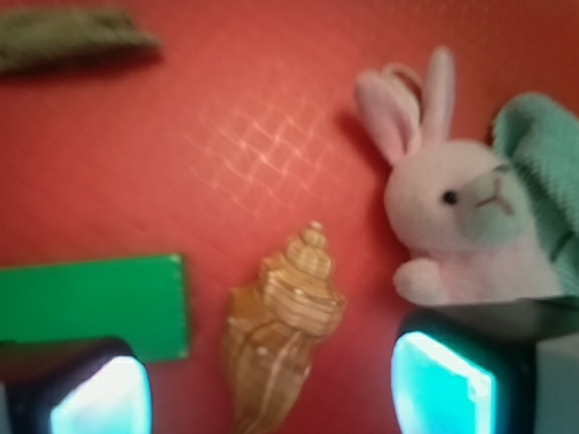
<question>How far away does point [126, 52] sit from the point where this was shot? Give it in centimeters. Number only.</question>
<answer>10.0</answer>
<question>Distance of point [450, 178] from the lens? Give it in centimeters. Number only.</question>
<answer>9.0</answer>
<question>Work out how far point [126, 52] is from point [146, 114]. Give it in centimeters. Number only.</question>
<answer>2.1</answer>
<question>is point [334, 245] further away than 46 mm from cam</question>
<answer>Yes.</answer>
